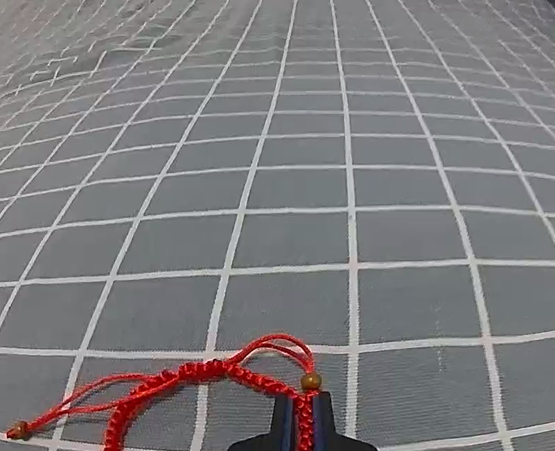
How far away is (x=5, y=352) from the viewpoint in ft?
0.466

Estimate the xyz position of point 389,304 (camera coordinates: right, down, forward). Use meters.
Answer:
(0.041, 0.028, 0.149)

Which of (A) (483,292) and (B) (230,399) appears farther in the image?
(A) (483,292)

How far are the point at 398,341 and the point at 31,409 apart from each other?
132 mm

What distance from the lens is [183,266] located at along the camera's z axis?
6.70 inches

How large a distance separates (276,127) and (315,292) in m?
0.137

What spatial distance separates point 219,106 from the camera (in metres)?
0.293

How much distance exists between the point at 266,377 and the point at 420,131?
18.9 cm

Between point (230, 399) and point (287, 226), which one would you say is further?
point (287, 226)

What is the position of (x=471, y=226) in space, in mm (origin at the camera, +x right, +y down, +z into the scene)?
(87, -2, 180)

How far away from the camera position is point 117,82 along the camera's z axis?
360 millimetres

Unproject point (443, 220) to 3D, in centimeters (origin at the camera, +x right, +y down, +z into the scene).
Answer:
(7.4, -0.4, 18.4)

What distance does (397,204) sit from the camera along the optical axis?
19.4 centimetres

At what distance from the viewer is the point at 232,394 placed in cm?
12.6

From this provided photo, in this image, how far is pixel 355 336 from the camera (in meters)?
0.140

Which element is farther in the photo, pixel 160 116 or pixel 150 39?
pixel 150 39

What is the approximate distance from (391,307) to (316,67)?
0.262 meters

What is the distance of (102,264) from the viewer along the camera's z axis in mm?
176

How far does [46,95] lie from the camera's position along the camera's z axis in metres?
0.367

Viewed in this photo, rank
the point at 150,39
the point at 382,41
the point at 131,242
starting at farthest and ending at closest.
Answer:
the point at 150,39, the point at 382,41, the point at 131,242

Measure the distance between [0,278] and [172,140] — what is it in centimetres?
13.1

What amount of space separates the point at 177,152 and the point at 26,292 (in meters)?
0.118

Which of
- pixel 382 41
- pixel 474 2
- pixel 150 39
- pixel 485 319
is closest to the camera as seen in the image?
pixel 485 319
